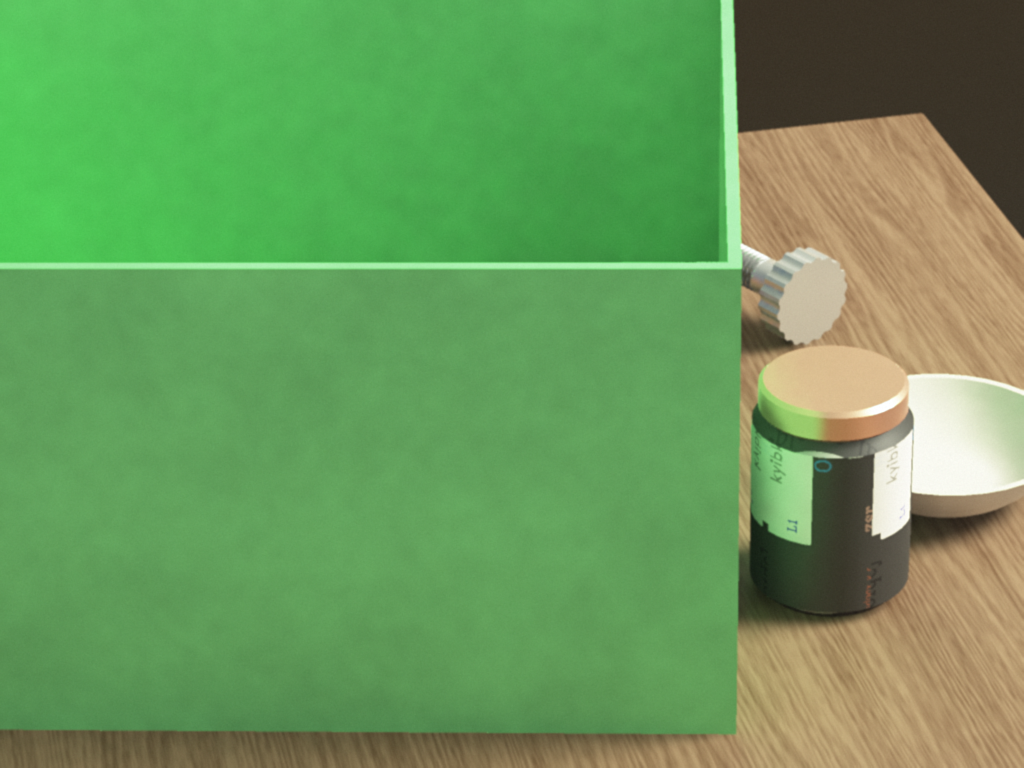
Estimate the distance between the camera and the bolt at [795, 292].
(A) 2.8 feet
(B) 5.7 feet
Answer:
B
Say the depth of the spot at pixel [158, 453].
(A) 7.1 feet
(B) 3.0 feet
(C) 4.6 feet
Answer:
C
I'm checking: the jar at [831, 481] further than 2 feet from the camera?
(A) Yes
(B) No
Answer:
A
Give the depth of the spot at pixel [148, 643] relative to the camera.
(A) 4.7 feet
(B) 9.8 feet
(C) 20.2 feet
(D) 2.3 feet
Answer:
A
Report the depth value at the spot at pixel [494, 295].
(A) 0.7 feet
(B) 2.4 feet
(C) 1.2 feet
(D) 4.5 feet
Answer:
D
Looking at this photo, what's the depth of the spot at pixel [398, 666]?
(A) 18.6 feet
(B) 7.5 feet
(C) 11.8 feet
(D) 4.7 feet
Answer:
D
